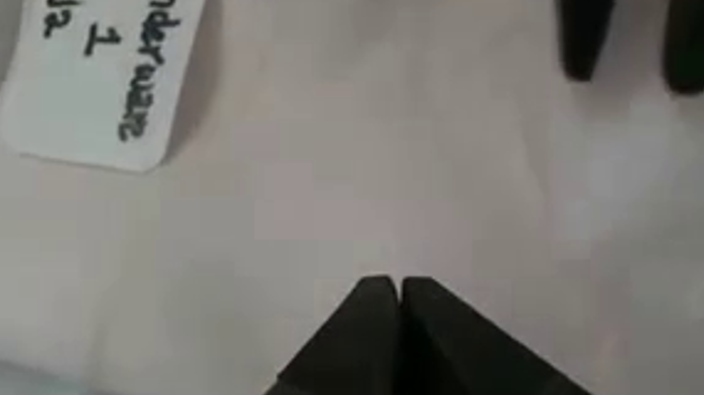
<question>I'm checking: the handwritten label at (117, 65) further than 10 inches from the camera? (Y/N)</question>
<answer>N</answer>
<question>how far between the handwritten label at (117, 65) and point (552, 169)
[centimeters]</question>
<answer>About 8.3 centimeters</answer>
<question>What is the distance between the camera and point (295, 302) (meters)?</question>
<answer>About 0.131 meters</answer>
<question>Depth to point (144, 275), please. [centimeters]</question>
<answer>About 13.1 centimeters</answer>
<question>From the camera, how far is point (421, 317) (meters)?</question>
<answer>About 0.091 meters</answer>
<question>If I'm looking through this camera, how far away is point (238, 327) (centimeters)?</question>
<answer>About 12.8 centimeters</answer>
